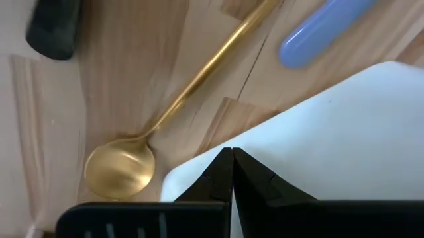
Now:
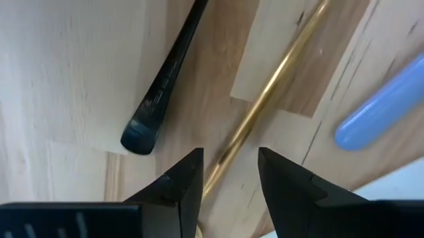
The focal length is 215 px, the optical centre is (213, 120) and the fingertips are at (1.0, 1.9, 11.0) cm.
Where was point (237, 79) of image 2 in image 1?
out of view
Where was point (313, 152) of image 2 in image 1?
[257, 71]
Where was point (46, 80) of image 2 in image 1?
out of view
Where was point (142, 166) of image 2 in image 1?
[62, 75]
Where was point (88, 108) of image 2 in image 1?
out of view
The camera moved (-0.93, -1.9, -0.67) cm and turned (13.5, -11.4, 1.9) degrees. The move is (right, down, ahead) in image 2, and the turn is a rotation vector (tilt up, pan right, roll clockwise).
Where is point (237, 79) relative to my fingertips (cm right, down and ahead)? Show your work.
Same point in image 1: out of view, so can't triangulate
Depth ≈ 10.0 cm
Right of the camera = (x - centre x) * depth / focal length = (237 - 213) * 10.0 / 215 = 1.1 cm
Down from the camera = (y - centre y) * depth / focal length = (79 - 120) * 10.0 / 215 = -1.9 cm
From the fingertips = (right, down, depth) - fingertips = (1.1, -1.9, 10.0) - (1.0, 1.9, 11.0) = (0.1, -3.8, -1.0) cm
Between the fingers? no
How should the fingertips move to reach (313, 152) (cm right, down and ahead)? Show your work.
Same point in image 1: (257, 71)
Lens distortion: small
With the camera's turn undone = (257, 71) rotated by (-13.5, 11.4, -1.9) degrees = (301, 119)
Shift in y = 119 - 152 = -33 px
Pixels from centre = 119 - 120 = -1 px
Depth = (focal length * move down - pixels from centre * move ahead) / shift = (215 * (-1.9) - (-1) * (-0.67)) / (-33) = (-408.5 - 0.67) / (-33) = -409.17 / (-33) = 12.4 cm
Right of the camera = (x - centre x) * depth / focal length = (313 - 213) * 12.4 / 215 = 5.8 cm
Down from the camera = (y - centre y) * depth / focal length = (152 - 120) * 12.4 / 215 = 1.8 cm
From the fingertips = (right, down, depth) - fingertips = (5.8, 1.8, 12.4) - (1.0, 1.9, 11.0) = (4.8, -0.1, 1.4) cm
Between the fingers? maybe
